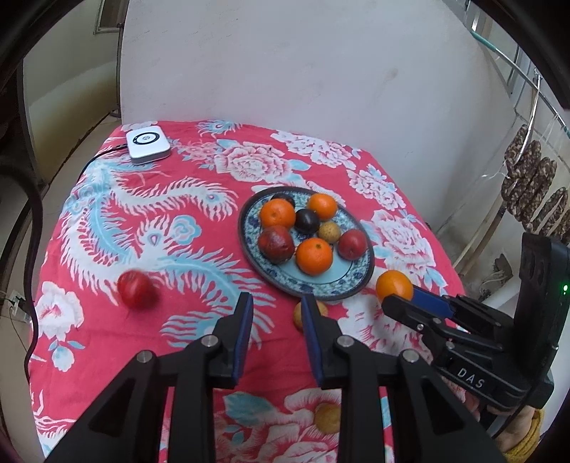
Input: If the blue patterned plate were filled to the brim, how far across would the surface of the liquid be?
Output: 5 in
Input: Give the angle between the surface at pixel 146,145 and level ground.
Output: 3°
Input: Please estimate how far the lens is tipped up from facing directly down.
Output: 45°
